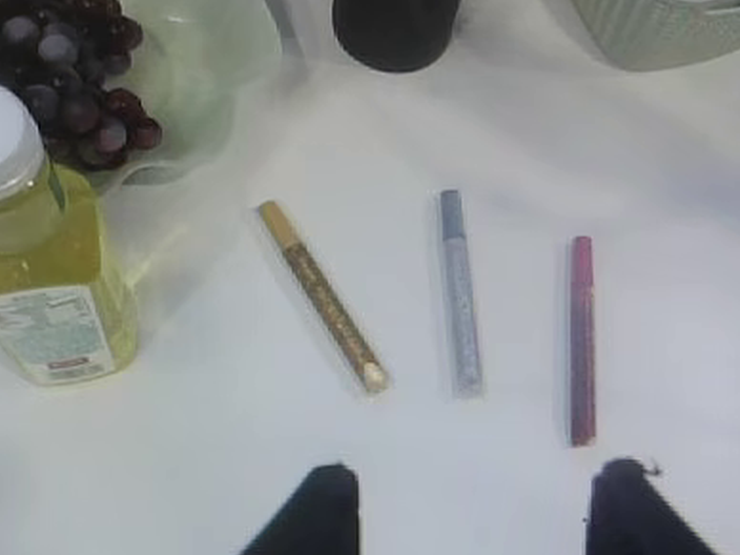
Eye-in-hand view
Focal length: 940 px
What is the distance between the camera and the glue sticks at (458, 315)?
54.0 centimeters

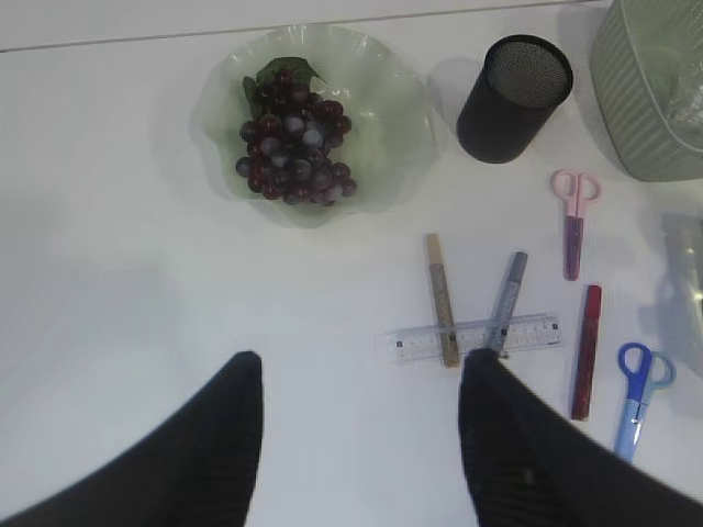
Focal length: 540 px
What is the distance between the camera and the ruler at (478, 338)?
50.5 centimeters

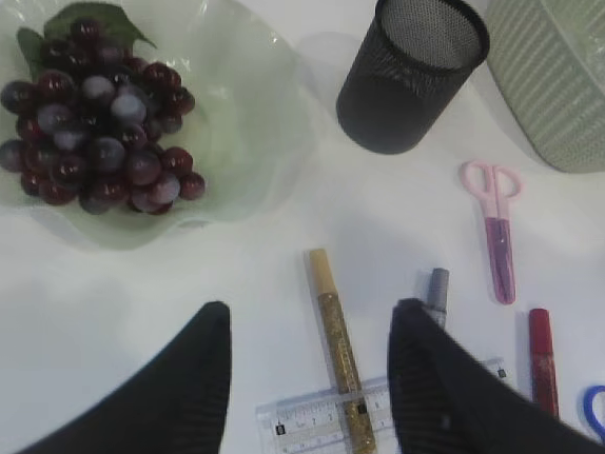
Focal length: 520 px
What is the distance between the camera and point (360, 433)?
30.8 centimeters

